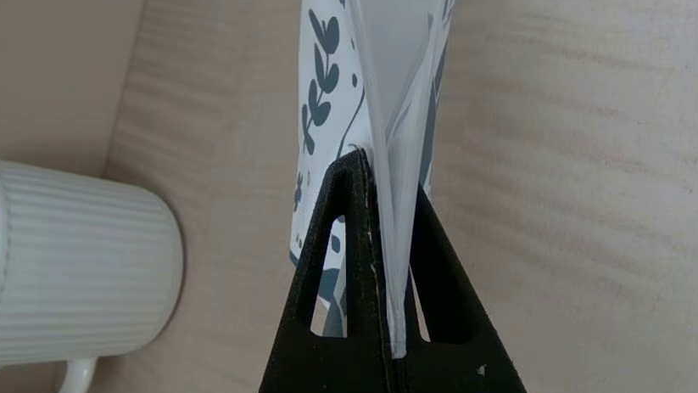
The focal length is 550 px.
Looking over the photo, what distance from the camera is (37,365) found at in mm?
327

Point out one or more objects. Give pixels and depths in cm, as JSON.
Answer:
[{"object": "mug", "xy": [41, 274], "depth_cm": 23.1}]

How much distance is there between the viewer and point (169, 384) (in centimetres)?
28.2

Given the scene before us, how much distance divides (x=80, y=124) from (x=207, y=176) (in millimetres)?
112

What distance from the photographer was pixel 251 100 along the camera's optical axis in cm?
27.4

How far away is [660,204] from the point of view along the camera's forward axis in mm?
175

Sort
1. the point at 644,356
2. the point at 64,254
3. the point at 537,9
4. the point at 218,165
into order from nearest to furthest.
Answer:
the point at 644,356 → the point at 537,9 → the point at 64,254 → the point at 218,165

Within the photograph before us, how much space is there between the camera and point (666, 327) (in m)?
0.169

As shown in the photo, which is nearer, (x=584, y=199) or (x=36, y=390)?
(x=584, y=199)

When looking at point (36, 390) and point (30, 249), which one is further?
point (36, 390)

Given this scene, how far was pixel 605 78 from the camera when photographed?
7.45 inches

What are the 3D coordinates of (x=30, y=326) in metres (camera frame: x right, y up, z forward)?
(-0.140, -0.057, 0.235)

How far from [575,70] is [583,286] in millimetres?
74

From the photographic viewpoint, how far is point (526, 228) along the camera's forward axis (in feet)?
0.630

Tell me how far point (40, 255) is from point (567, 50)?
0.227 m

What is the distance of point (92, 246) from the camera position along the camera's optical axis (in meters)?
0.250

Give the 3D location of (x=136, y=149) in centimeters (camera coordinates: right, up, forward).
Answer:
(-12.7, 2.8, 32.0)

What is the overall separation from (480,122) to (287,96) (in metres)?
0.098
